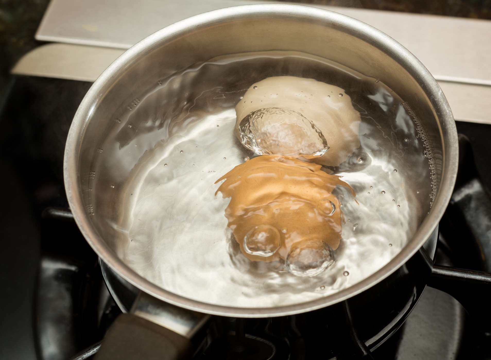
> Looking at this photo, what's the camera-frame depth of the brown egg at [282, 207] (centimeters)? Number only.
29.0
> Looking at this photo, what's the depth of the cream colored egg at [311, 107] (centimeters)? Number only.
32.7
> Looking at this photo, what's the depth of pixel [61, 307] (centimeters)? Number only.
31.4
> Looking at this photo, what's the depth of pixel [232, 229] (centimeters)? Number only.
29.2
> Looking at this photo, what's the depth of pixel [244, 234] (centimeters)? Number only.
28.8
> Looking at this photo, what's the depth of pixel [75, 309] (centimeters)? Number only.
31.5
